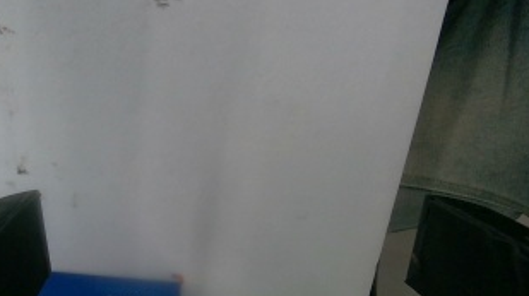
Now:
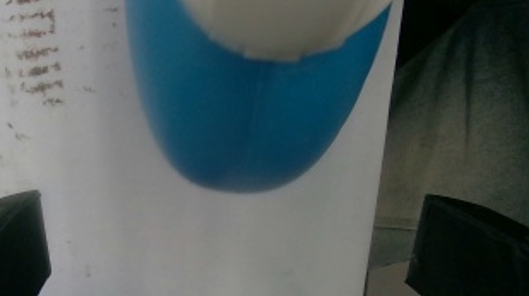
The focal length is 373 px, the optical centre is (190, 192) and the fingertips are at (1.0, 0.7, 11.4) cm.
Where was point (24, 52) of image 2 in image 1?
out of view
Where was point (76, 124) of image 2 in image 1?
[70, 18]
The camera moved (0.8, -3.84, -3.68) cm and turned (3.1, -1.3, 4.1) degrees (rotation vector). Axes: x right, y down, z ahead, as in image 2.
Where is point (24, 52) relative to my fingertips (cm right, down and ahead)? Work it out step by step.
In image 1: out of view, so can't triangulate
Depth by eye ≈ 25.0 cm
Right of the camera = (x - centre x) × depth / focal length = (24 - 190) × 25.0 / 373 = -11.1 cm
Down from the camera = (y - centre y) × depth / focal length = (52 - 192) × 25.0 / 373 = -9.4 cm
Offset = (right, down, depth) - fingertips = (-11.1, -9.4, 25.0) - (1.0, 0.7, 11.4) = (-12.1, -10.1, 13.6) cm
Is that point where the fingertips would close? no
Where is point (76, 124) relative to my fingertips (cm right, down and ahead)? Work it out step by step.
In image 1: (70, 18)
Lens distortion: small
Without the rotation = (70, 18) rotated by (-3.1, 1.3, -4.1) degrees = (71, 51)
Parallax in y = 51 - 124 = -73 px
Pixels from centre = 51 - 192 = -141 px
Depth = (focal length × move down - pixels from centre × move ahead) / parallax = (373 × (-3.84) - (-141) × (-3.68)) / (-73) = (-1432.32 - 518.88) / (-73) = -1951.2 / (-73) = 26.7 cm
Right of the camera = (x - centre x) × depth / focal length = (76 - 190) × 26.7 / 373 = -8.2 cm
Down from the camera = (y - centre y) × depth / focal length = (124 - 192) × 26.7 / 373 = -4.9 cm
Offset = (right, down, depth) - fingertips = (-8.2, -4.9, 26.7) - (1.0, 0.7, 11.4) = (-9.2, -5.6, 15.3) cm
Is that point where the fingertips would close? no
